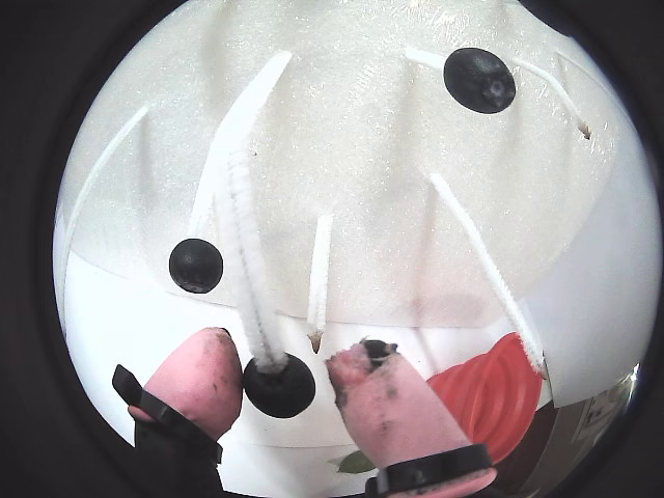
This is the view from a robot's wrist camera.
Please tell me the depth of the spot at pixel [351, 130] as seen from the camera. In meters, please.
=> 0.156m or so.
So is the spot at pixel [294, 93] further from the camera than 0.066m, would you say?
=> Yes.
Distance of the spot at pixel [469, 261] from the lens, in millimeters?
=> Around 156mm.
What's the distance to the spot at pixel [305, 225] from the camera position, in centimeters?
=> I'd say 15.2cm.
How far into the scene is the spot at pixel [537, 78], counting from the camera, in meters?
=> 0.161m from the camera.
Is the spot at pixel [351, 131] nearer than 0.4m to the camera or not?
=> Yes.
